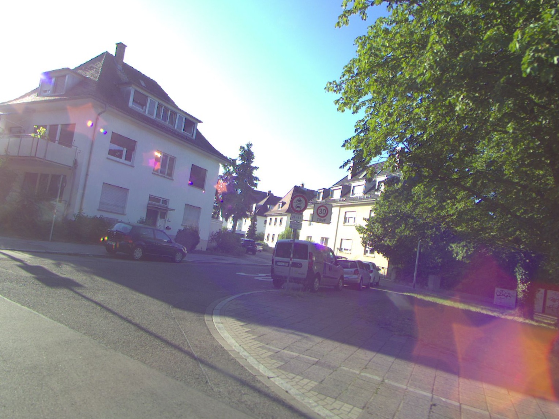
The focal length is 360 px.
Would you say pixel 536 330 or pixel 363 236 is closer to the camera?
pixel 536 330

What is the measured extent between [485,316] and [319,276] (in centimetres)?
691

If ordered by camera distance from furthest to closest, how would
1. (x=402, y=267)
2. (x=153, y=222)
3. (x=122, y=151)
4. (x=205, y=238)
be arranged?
(x=402, y=267) > (x=205, y=238) > (x=153, y=222) > (x=122, y=151)

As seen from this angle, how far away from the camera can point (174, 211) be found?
23.0 m

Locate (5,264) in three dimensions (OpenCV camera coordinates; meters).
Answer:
(-6.45, 1.25, 8.02)

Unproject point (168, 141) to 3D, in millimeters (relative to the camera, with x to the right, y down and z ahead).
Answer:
(-7183, -4239, 22995)

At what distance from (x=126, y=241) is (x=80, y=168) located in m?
6.60

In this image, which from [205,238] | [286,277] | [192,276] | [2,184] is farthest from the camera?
[205,238]

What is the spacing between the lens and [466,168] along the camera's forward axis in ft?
40.1

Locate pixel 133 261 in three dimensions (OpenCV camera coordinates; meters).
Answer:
(-5.78, 1.99, 13.80)

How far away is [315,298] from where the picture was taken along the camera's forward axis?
37.7ft

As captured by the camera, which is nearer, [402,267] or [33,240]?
[33,240]

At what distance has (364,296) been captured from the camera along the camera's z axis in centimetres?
1509

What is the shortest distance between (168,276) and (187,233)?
11986mm

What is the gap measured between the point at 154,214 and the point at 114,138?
17.2 ft

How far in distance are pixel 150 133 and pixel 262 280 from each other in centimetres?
1193

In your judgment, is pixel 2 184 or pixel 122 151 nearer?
pixel 2 184

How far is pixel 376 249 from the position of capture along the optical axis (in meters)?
30.3

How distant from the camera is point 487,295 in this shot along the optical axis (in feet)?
95.5

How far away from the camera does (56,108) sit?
65.4ft

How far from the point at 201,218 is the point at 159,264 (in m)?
12.1

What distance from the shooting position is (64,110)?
19.5 m

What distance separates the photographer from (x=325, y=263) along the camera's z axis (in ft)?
46.6
